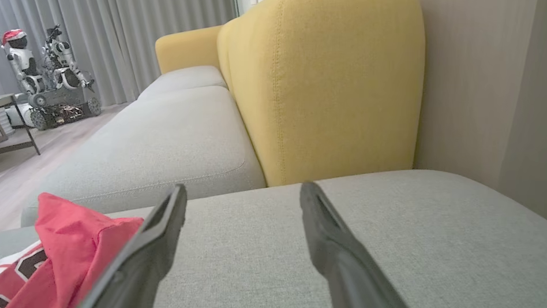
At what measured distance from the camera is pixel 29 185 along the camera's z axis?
1.453 m

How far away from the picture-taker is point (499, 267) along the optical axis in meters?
0.276

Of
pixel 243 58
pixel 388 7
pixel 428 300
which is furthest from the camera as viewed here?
pixel 243 58

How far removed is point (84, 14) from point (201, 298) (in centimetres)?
396.1

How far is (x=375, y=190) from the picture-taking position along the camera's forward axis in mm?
426

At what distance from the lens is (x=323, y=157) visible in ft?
1.889

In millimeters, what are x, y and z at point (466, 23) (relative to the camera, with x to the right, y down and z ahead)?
(306, -206, 491)

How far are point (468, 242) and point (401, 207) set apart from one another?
0.272ft

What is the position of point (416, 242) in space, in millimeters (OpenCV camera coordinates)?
(149, 93, 311)

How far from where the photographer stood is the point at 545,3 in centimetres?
38.5

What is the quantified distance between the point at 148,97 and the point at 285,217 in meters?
1.416

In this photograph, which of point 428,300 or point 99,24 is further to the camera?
point 99,24

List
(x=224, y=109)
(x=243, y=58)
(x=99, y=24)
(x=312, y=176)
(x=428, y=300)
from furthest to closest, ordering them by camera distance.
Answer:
(x=99, y=24), (x=224, y=109), (x=243, y=58), (x=312, y=176), (x=428, y=300)

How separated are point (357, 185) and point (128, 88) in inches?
146.60

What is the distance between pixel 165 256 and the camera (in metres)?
0.079

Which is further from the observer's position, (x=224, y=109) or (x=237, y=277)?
(x=224, y=109)

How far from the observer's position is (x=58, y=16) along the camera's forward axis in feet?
10.036

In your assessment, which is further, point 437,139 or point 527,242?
point 437,139

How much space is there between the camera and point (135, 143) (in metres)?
0.739

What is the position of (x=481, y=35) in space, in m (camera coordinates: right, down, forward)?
(0.314, -0.180, 0.470)

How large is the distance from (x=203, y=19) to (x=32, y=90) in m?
2.100

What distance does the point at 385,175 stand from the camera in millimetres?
487
